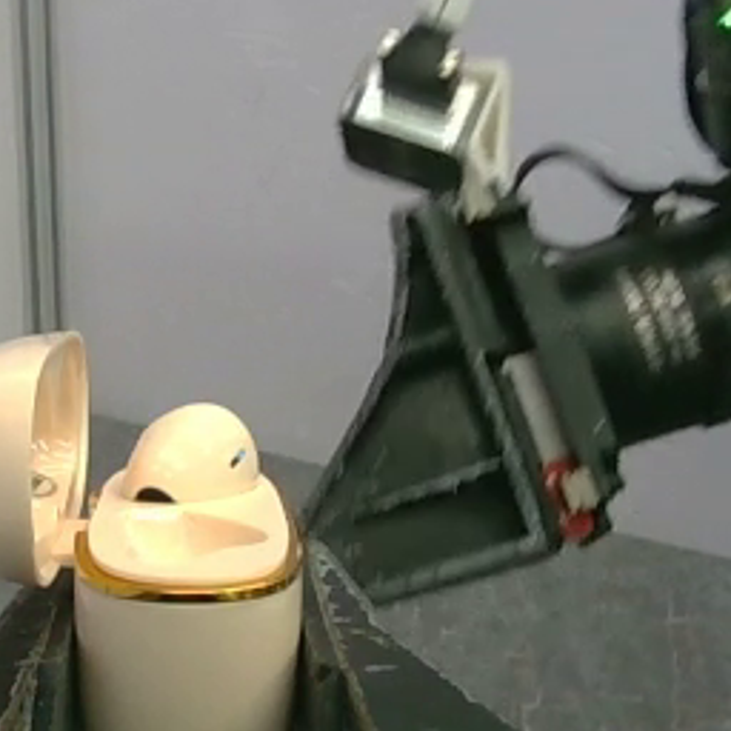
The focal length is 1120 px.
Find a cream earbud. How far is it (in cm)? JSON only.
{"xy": [198, 455], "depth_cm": 12.2}
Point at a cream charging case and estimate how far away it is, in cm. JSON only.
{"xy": [184, 586], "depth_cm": 10.4}
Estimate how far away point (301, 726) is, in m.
0.116
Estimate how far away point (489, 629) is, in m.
0.666
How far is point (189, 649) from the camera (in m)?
0.105
